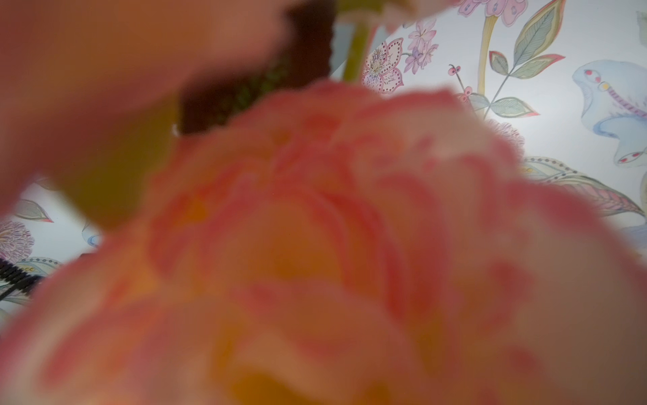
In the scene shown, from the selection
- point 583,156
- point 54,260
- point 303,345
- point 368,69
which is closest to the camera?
point 303,345

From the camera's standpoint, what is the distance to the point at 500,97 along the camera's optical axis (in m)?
0.39

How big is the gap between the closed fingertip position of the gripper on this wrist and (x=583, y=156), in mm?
448

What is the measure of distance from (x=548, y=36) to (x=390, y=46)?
29.5 cm

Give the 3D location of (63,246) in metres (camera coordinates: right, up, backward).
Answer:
(-0.485, -0.094, -0.433)

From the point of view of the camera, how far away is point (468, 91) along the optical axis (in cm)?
42.4

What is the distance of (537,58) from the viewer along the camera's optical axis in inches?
13.61

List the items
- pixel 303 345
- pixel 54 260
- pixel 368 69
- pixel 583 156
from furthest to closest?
1. pixel 368 69
2. pixel 54 260
3. pixel 583 156
4. pixel 303 345

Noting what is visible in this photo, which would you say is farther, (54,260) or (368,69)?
(368,69)

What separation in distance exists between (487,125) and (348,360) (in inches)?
19.39

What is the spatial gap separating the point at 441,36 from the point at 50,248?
849 millimetres

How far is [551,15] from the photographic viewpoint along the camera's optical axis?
0.33 m

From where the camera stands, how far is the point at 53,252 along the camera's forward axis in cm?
42.5

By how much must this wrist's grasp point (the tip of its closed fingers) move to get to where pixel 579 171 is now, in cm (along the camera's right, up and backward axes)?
(37.4, 8.0, -22.5)

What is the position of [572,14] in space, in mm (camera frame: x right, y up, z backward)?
(360, 234, -316)

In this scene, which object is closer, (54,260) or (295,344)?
(295,344)

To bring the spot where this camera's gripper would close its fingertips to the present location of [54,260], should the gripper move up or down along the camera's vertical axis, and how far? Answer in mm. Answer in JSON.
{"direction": "down", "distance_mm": 66}

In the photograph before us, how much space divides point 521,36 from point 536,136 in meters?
0.15

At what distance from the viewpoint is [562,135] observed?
0.33 metres

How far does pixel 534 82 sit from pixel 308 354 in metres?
0.50

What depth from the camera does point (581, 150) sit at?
0.32 metres

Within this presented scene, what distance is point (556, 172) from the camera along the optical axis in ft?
1.11

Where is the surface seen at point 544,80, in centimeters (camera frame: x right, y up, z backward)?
(34.7, 16.1, -34.2)

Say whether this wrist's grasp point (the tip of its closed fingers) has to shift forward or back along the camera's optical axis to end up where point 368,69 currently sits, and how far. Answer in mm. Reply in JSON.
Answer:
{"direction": "forward", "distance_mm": 510}

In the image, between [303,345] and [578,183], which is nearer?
[303,345]

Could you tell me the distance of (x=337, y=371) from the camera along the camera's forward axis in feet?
0.13

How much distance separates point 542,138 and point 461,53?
0.658 ft
